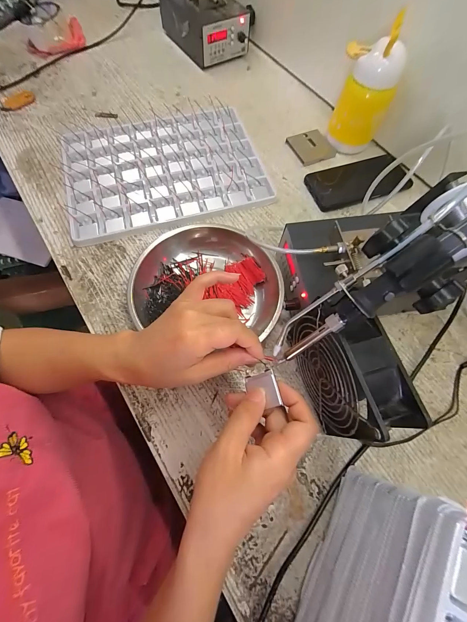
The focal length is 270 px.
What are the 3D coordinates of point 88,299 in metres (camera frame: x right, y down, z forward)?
(-0.194, -0.016, 0.348)

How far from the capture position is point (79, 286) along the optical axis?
13.90 inches

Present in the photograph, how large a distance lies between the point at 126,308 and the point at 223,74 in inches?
21.51

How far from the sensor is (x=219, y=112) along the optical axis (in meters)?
0.485

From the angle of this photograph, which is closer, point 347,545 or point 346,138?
point 347,545

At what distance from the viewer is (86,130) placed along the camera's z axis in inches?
17.83

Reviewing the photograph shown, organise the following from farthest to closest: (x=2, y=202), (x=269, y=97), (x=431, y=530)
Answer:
(x=2, y=202)
(x=269, y=97)
(x=431, y=530)

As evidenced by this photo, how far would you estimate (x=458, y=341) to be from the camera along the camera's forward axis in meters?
0.351

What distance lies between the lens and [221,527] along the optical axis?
0.599 feet

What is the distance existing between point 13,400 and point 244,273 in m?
0.286

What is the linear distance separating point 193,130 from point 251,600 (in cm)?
63.1

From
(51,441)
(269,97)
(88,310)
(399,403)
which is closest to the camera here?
(399,403)

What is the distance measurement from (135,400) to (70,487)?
9.4cm

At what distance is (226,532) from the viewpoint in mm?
182

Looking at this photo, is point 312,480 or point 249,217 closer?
point 312,480

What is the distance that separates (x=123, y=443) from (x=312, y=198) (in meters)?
0.474

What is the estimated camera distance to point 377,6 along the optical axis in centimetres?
49.7

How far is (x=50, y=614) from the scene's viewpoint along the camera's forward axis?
0.191 metres

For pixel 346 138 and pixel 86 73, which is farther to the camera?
pixel 86 73

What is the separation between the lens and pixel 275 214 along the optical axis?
0.417m

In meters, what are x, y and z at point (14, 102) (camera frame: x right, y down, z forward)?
(-0.409, -0.388, 0.476)

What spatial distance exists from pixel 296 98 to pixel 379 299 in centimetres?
51.3

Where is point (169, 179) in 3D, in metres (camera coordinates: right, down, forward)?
(-0.102, -0.209, 0.417)
